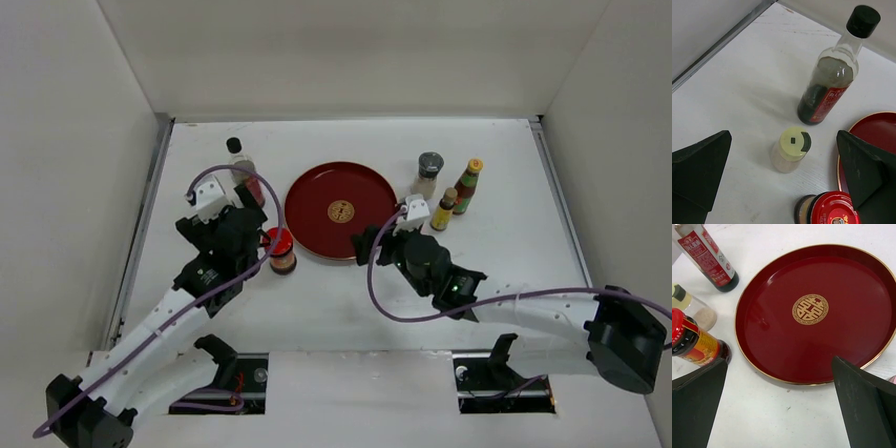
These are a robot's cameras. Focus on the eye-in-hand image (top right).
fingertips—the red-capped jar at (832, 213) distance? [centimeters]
12.6cm.

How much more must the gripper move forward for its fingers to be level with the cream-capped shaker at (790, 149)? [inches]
1.8in.

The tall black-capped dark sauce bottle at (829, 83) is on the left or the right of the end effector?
Right.

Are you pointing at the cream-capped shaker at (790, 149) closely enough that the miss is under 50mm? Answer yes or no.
No.

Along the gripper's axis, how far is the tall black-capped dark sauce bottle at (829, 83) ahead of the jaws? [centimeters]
12.0cm.

